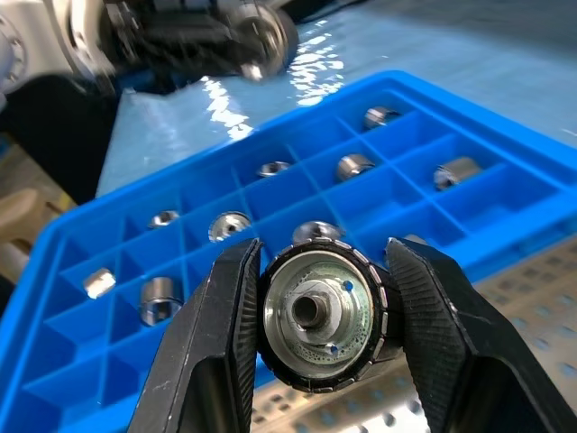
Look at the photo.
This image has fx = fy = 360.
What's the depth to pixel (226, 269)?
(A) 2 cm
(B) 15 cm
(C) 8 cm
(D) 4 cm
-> C
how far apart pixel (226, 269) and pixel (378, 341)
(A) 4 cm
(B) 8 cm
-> A
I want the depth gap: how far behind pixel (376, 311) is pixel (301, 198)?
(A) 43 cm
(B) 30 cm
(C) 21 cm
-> C
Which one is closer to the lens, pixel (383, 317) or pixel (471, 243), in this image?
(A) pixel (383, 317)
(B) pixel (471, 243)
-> A
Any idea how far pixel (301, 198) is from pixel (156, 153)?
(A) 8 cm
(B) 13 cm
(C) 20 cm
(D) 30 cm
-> D
